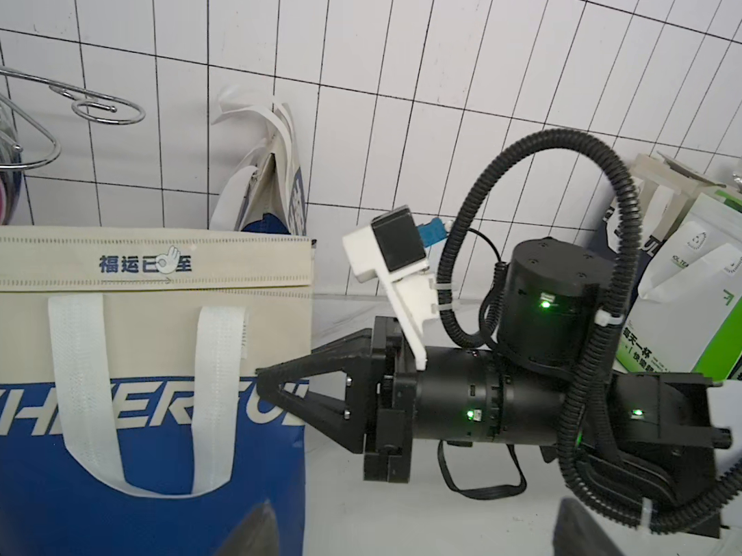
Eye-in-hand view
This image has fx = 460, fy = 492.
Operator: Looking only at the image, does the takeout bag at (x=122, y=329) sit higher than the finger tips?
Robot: Yes.
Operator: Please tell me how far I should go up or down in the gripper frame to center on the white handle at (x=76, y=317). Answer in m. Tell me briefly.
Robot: You'd move 0.06 meters down.
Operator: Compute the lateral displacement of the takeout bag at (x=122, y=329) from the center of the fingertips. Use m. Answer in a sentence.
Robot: To line the gripper up with the takeout bag at (x=122, y=329), it needs to move 0.17 meters left.
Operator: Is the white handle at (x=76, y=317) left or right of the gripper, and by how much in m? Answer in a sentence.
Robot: The left-right offset of the white handle at (x=76, y=317) with respect to the end effector is 0.19 meters left.
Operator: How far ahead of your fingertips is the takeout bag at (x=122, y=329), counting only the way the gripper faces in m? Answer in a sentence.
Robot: Projected onto the approach axis, the distance from the fingertips to the takeout bag at (x=122, y=329) comes to 0.17 meters.
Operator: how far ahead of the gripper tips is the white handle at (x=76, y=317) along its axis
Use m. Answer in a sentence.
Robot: The axial distance from the jaws to the white handle at (x=76, y=317) is 0.16 meters.
